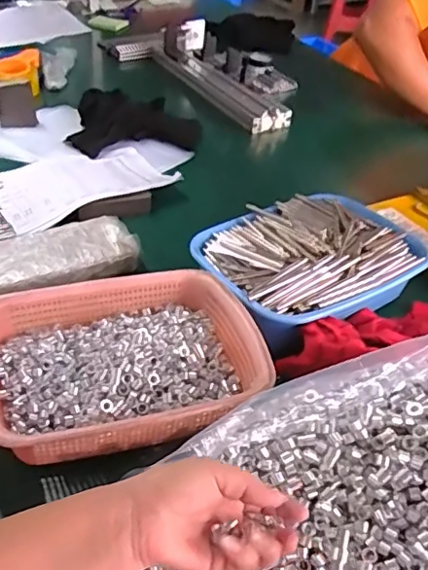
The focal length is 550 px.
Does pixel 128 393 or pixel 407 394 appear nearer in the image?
pixel 407 394

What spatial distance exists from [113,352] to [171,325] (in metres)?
0.094

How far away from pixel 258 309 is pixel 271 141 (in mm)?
642

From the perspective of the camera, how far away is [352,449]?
0.449m

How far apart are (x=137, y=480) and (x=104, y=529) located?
4.1 cm

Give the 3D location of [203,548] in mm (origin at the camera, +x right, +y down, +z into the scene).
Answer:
(-7, 186, 360)

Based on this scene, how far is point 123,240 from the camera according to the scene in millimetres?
767

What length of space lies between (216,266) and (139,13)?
136.5cm

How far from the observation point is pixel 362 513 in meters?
0.428

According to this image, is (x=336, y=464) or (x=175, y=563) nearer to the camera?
(x=175, y=563)

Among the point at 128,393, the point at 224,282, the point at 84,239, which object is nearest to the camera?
the point at 128,393

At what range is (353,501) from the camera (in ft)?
1.421

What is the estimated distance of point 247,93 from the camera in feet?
3.959

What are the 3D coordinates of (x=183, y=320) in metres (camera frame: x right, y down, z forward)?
(-0.038, 0.046, 0.646)

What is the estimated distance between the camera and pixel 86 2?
176.5cm

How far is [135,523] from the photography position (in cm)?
34.5

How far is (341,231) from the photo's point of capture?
0.739 meters

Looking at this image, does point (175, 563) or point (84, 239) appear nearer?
point (175, 563)

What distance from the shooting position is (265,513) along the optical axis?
1.348 feet

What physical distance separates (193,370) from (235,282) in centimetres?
14.1

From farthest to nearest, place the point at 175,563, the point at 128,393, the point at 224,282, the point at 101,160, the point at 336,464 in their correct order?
the point at 101,160, the point at 224,282, the point at 128,393, the point at 336,464, the point at 175,563

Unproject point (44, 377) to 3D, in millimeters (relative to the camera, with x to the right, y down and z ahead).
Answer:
(-179, 99, 551)

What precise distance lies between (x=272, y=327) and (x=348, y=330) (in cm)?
8.3
